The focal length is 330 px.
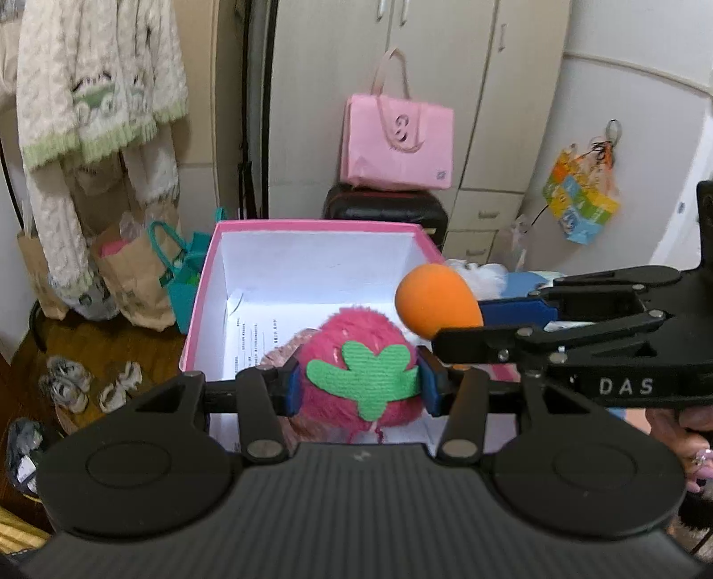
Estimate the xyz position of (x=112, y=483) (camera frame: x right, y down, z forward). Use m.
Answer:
(-0.047, 0.039, 0.040)

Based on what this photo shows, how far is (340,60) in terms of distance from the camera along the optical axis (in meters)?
0.806

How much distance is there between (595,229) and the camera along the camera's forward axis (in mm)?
859

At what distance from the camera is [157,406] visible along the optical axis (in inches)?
2.90

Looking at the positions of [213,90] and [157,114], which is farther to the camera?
[213,90]

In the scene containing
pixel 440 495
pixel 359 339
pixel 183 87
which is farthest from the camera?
pixel 183 87

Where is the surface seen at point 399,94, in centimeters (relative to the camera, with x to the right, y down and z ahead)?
(12.0, -55.0, 90.6)

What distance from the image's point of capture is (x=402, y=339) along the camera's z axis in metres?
0.143

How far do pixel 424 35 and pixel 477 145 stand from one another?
1.455 feet

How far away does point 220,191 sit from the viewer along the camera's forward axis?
1086 mm

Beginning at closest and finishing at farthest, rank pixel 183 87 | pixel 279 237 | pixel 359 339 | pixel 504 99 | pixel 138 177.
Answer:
pixel 359 339 → pixel 279 237 → pixel 183 87 → pixel 138 177 → pixel 504 99

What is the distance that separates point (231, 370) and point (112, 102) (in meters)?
0.666

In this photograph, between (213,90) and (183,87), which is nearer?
(183,87)

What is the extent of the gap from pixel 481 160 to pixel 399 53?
0.496 m

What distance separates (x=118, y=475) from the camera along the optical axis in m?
0.042

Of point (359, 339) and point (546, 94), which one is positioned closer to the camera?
point (359, 339)

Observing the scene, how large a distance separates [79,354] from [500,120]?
178.3cm

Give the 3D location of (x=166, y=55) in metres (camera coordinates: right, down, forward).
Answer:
(-0.519, -0.592, 0.636)

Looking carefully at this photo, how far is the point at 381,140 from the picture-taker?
2.885ft

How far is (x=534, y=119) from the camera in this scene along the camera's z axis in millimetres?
1043

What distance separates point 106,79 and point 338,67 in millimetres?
624

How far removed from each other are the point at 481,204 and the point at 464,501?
4.341 feet

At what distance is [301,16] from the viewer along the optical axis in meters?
0.697
